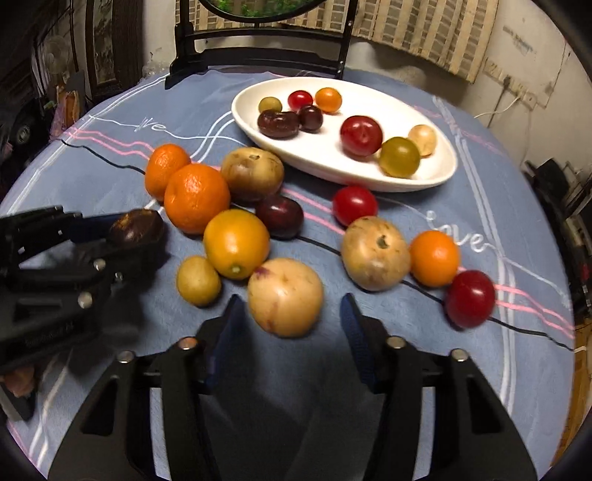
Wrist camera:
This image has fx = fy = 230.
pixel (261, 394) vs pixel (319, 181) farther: pixel (319, 181)
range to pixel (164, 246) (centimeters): 14
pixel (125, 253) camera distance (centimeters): 10
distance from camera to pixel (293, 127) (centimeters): 20
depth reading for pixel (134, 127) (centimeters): 23
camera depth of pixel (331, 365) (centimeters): 11
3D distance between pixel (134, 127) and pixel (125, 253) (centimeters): 24
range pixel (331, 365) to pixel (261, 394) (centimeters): 4
